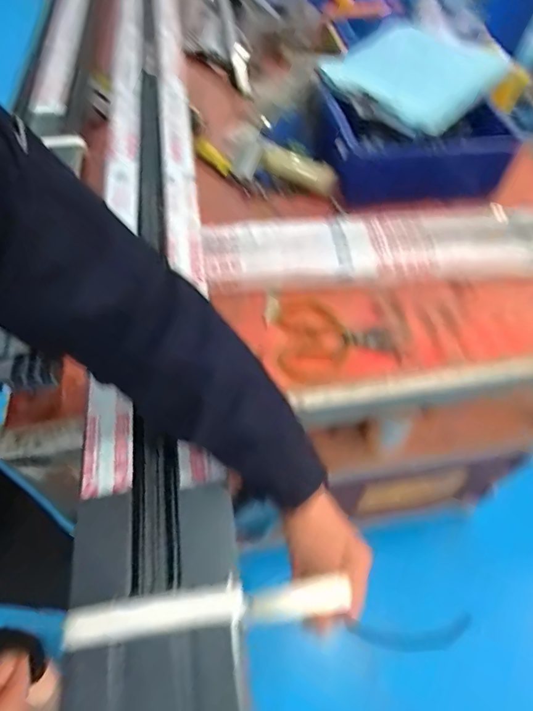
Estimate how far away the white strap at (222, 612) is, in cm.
36.4
